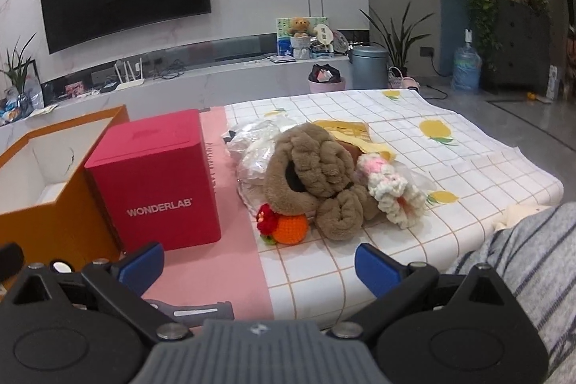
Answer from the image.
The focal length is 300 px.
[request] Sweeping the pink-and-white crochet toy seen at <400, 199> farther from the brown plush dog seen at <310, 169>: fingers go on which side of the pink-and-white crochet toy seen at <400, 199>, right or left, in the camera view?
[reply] left
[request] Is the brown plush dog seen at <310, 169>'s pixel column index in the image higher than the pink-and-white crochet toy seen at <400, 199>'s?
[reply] no
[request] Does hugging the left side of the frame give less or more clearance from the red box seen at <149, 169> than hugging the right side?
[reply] less
